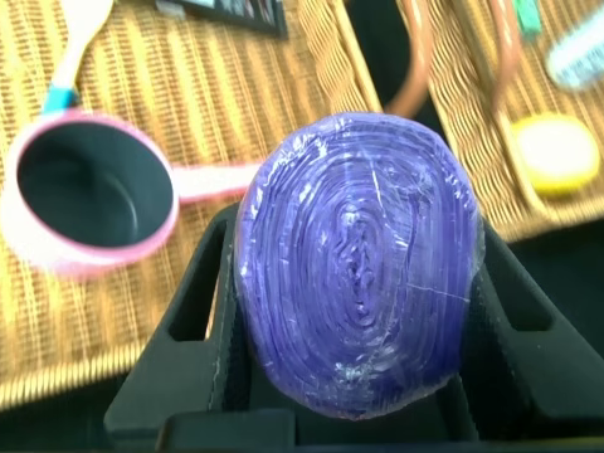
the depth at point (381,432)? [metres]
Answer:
Close to 0.286 m.
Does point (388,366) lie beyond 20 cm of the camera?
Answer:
No.
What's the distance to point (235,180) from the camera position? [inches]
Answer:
It's 10.9 in away.
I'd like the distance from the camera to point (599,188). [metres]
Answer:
About 0.361 m.
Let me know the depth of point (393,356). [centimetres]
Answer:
About 8.4 cm.
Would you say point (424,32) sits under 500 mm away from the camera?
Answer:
Yes.
